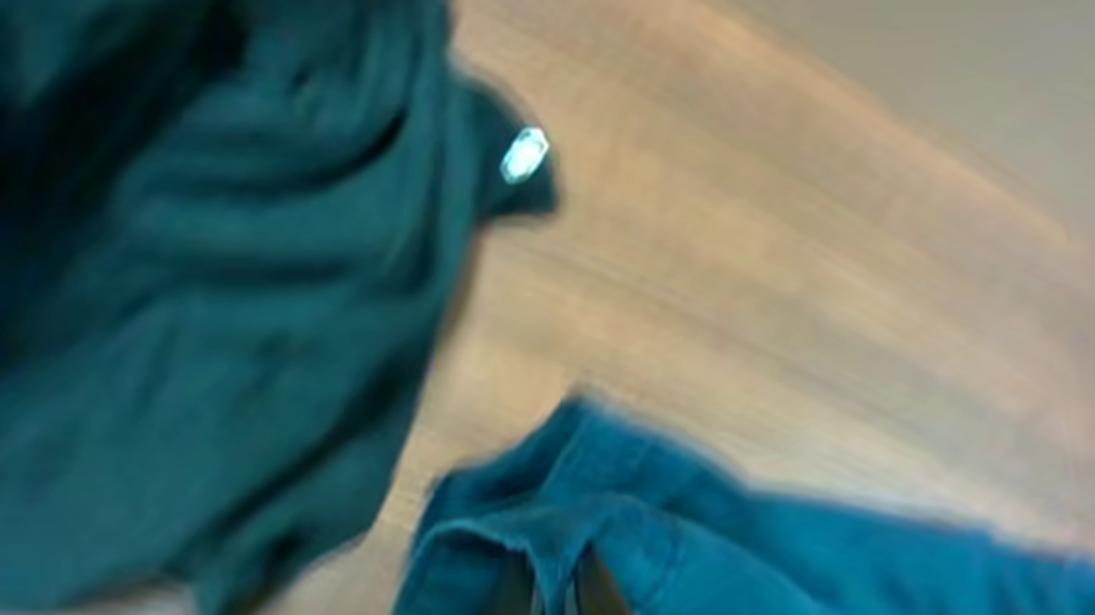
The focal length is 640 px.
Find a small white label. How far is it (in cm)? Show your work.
Position in the image: (527, 152)
Endpoints: (508, 182), (542, 131)
Span in the image = √((542 − 508)² + (182 − 131)²) = 61 px
Actual span ≈ 3.2 cm
Distance = focal length × actual span ÷ span in the image = 640 × 3.2 ÷ 61 = 33.6 cm
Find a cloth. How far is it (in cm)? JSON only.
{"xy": [217, 156], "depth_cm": 21.6}
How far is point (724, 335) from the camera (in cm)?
35.0
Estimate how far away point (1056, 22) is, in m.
0.36
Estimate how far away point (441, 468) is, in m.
0.28
